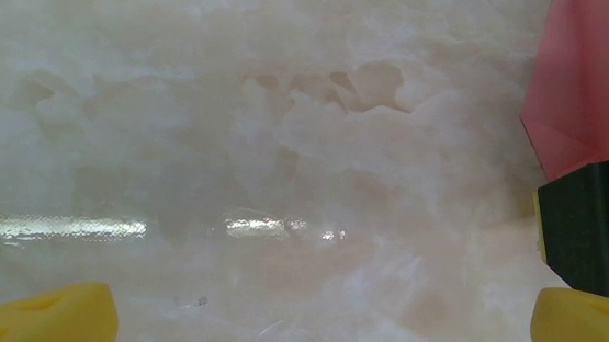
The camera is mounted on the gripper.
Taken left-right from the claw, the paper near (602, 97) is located 0.162 metres to the right.
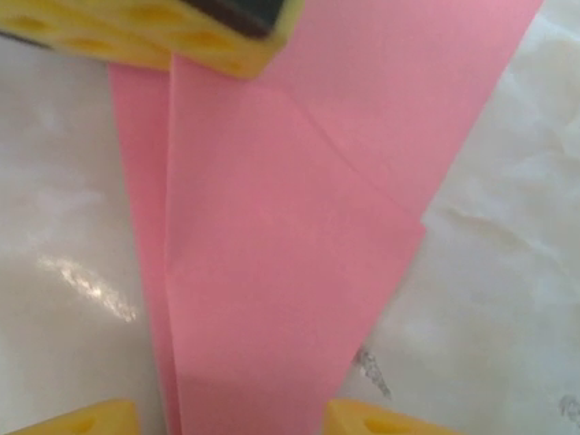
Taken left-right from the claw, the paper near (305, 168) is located 0.018 metres to the right.
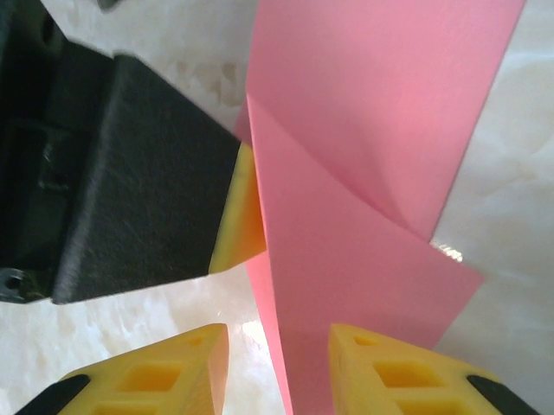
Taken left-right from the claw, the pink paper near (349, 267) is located 0.019 metres to the right.
